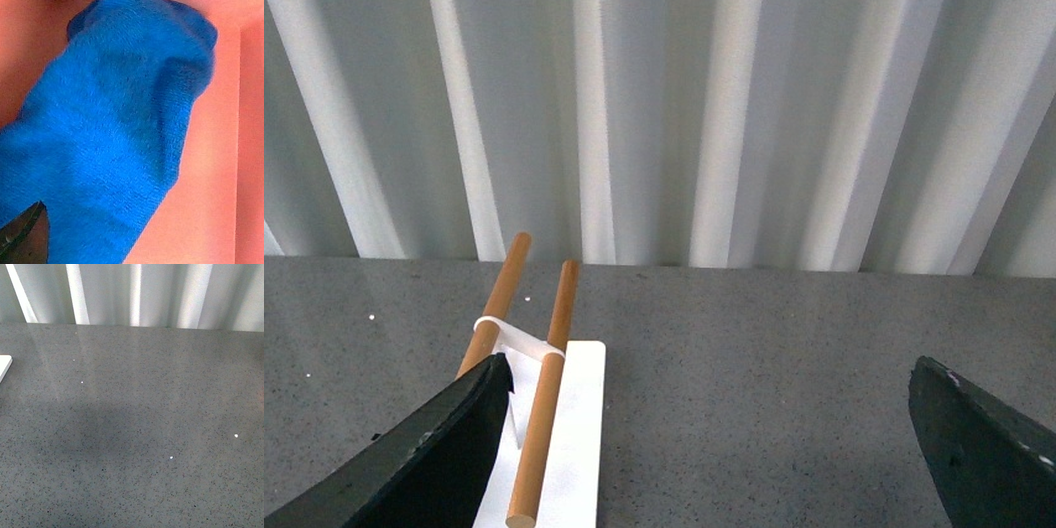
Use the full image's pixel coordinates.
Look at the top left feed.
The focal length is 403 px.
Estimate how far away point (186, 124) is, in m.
0.274
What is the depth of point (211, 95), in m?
0.373
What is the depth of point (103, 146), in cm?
25.4
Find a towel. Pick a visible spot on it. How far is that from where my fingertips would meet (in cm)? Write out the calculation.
Where the fingertips would meet: pixel (207, 216), depth ≈ 10.0 cm
Towel: pixel (106, 152), depth ≈ 25.5 cm
Forward = object depth − fingertip depth = 25.5 − 10.0 = 15.5 cm
Right of the fingertips ≈ -5.2 cm
Down from the fingertips ≈ -0.6 cm
Straight-line distance = √(forward² + right² + down²) = √(15.5² + (-5.2)² + (-0.6)²) = 16.4 cm
